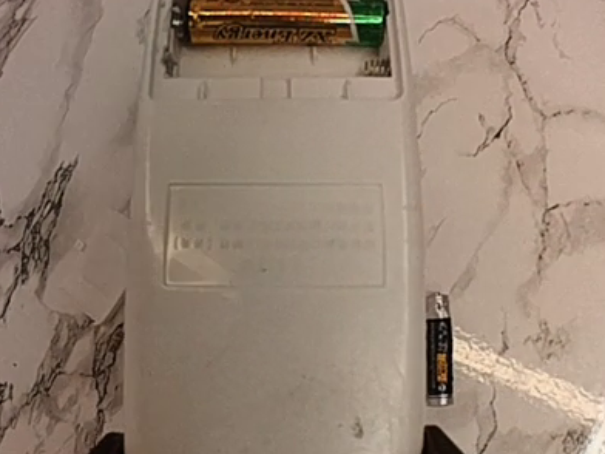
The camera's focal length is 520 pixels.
Depth of the surface at (496, 445) from the viewer, in millimeters? No need to be exact.
180mm.
Report the depth value at the surface at (153, 118). Measure in millimeters. No need to be exact.
92mm.
how much deeper in the frame is the surface at (564, 280) than the gold battery located at (281, 22)
Measure in millimeters. No need to be exact.
87mm.
